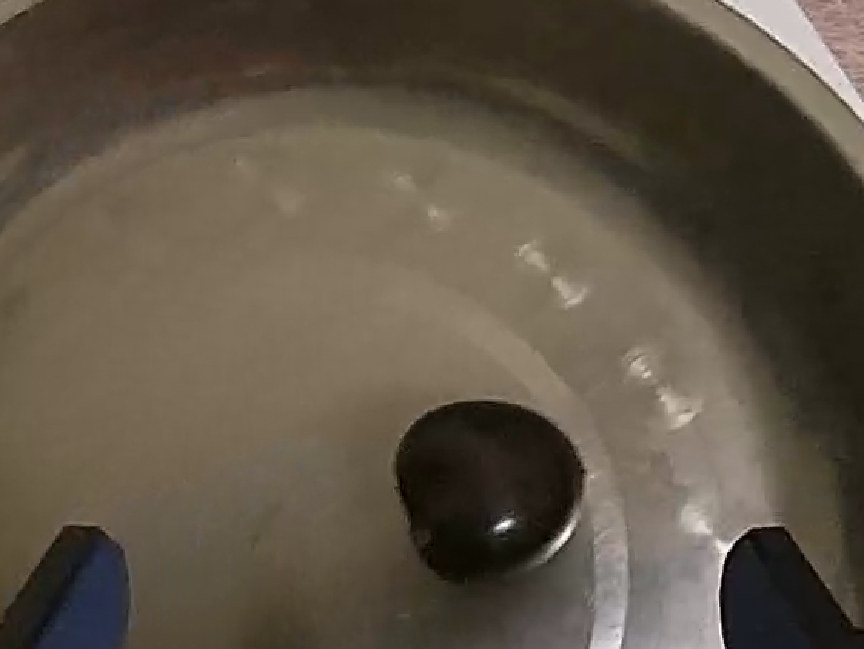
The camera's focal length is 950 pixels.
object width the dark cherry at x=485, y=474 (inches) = 1.1
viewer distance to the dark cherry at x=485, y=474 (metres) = 0.136
